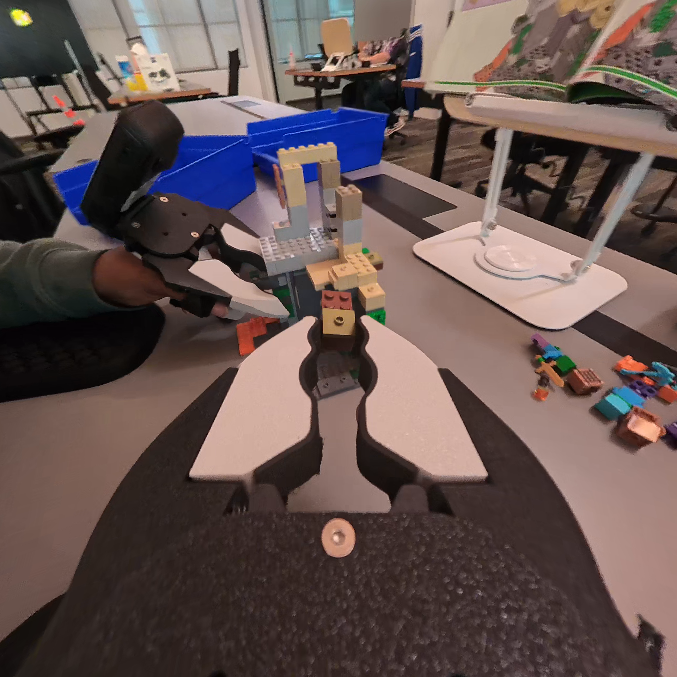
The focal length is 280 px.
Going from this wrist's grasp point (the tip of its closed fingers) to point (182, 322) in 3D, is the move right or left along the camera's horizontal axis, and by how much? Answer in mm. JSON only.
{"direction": "left", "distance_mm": 187}

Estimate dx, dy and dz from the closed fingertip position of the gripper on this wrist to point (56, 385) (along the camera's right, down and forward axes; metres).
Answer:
(-0.268, 0.053, 0.126)

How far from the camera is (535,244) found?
41.6 centimetres

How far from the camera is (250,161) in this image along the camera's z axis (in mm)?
609

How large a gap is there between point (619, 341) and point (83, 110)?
683.6 centimetres

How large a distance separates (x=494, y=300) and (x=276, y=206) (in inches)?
18.08

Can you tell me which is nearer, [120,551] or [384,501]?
[120,551]

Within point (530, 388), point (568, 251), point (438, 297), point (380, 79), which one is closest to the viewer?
point (530, 388)

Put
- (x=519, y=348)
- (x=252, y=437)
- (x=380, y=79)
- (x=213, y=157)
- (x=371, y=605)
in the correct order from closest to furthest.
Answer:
1. (x=371, y=605)
2. (x=252, y=437)
3. (x=519, y=348)
4. (x=213, y=157)
5. (x=380, y=79)

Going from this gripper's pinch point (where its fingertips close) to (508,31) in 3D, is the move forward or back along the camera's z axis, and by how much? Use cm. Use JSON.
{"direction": "forward", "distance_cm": 14.1}

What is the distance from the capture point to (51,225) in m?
1.02

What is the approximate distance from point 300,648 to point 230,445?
4.1 centimetres

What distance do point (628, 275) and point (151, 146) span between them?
517 mm

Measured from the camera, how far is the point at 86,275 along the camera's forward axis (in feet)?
0.88

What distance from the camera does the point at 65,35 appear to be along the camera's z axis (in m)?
3.81

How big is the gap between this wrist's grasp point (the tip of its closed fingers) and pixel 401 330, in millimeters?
180

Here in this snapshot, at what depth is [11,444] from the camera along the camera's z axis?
0.24 metres

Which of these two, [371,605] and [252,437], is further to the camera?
[252,437]

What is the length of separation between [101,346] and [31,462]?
0.11 metres

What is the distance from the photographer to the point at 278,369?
0.09m

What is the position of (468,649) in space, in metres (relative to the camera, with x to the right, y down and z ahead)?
(0.018, 0.042, 0.038)

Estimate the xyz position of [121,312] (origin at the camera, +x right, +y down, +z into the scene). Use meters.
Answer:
(-0.252, -0.030, 0.329)

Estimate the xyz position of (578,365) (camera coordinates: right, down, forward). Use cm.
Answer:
(22.4, 2.6, 26.5)

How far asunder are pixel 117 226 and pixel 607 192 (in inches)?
82.46

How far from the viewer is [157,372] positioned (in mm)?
288

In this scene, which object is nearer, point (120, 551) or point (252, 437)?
point (120, 551)

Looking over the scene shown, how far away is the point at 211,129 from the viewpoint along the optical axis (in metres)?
0.96
